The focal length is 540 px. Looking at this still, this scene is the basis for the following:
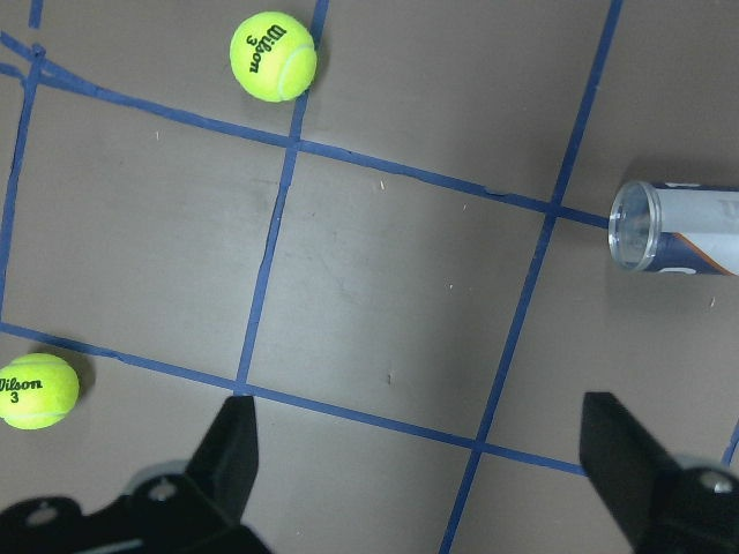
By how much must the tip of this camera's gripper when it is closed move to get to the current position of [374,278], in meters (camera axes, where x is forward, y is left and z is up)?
(0.332, 0.015, 0.035)

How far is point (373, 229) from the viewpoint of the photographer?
1.585 ft

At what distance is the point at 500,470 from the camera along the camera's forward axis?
527mm

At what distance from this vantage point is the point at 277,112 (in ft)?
1.525

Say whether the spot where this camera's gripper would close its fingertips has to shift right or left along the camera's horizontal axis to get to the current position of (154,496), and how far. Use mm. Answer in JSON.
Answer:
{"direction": "left", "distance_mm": 51}

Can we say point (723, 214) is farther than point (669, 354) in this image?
No

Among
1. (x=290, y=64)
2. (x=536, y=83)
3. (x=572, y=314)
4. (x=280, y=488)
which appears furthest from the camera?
(x=280, y=488)

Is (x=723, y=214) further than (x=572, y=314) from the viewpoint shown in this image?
No

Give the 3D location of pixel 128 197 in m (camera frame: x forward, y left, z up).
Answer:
(0.480, 0.223, 0.069)

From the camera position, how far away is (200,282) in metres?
0.494

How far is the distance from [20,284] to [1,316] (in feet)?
0.125

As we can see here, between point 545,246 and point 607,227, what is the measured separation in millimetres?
57

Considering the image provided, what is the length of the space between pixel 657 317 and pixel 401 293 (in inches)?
9.32

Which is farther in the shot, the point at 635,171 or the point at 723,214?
the point at 635,171

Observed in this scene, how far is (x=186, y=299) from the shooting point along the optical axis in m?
0.498

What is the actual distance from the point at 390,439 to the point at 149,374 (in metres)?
0.238

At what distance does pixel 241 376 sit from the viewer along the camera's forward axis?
0.512 metres

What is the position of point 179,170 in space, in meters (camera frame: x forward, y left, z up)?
(0.475, 0.175, 0.092)

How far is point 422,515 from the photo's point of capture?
53.7 centimetres

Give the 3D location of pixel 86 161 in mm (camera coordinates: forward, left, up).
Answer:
(475, 258, 101)

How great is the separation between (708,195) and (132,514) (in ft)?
1.483

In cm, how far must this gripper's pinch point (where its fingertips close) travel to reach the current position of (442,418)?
37.4

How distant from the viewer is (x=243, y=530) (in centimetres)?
8.1

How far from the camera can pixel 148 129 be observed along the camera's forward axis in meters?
0.469

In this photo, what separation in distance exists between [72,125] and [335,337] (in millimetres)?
297

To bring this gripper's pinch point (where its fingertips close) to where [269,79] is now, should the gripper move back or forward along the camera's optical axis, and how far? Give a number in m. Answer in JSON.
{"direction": "forward", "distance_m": 0.246}

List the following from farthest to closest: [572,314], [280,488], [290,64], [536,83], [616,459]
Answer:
[280,488] > [572,314] > [536,83] > [290,64] > [616,459]
